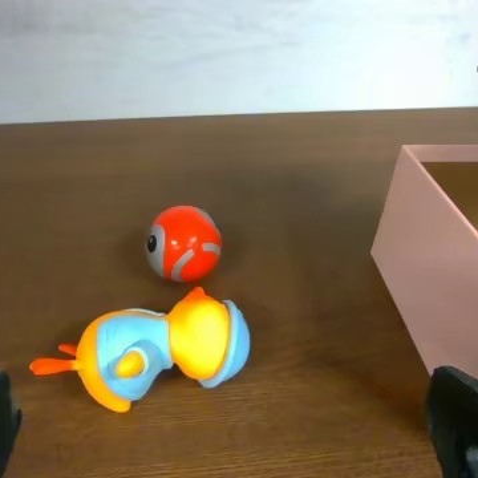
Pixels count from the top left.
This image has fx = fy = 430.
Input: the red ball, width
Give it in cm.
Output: About 5.5 cm.
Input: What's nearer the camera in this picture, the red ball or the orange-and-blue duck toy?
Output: The orange-and-blue duck toy.
